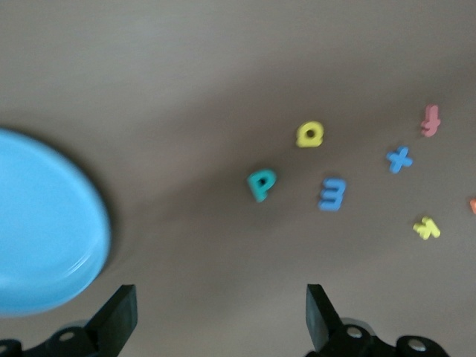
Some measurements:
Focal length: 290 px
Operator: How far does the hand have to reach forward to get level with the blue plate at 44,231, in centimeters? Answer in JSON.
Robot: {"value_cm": 13.3}
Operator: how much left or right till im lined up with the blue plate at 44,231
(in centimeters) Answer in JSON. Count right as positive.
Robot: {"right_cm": -19.3}
